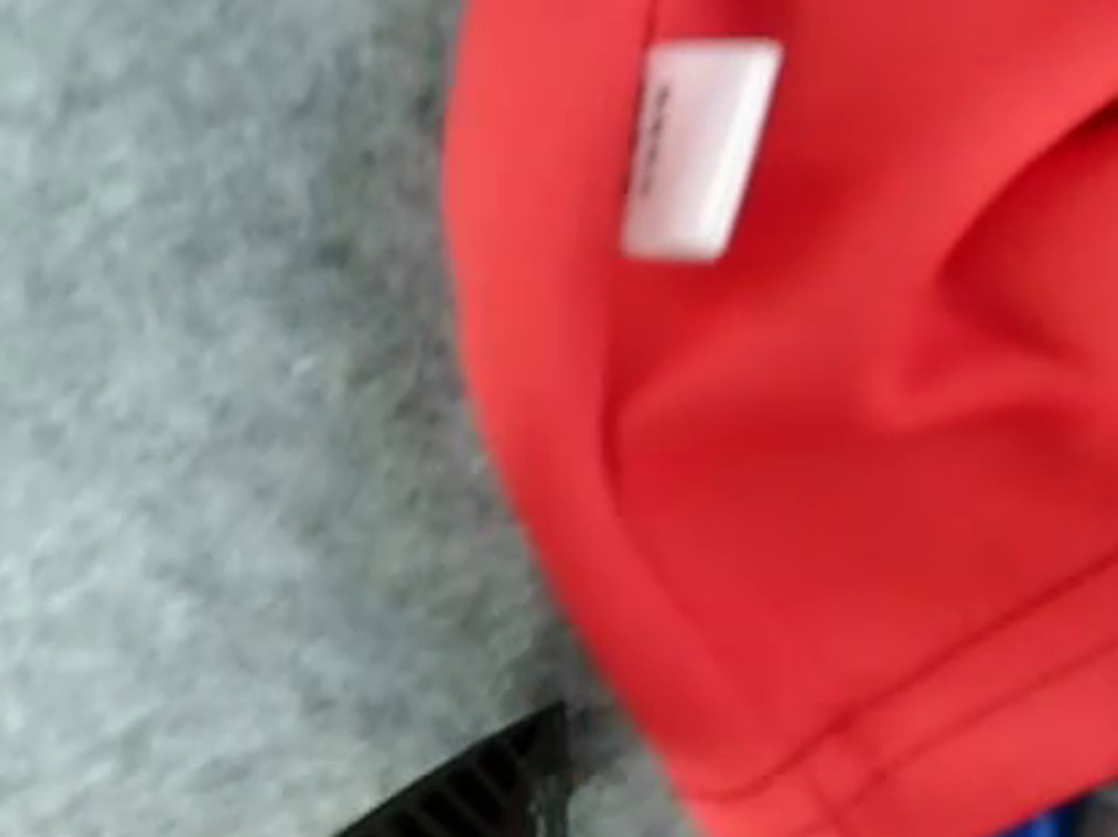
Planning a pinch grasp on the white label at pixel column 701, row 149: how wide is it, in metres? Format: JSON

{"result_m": 0.011}

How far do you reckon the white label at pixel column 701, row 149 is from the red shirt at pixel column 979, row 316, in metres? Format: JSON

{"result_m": 0.028}

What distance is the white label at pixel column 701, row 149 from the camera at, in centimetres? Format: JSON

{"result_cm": 10.4}

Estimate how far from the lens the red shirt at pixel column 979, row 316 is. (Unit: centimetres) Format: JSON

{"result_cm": 10.7}

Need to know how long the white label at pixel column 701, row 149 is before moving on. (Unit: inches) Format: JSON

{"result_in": 0.7}

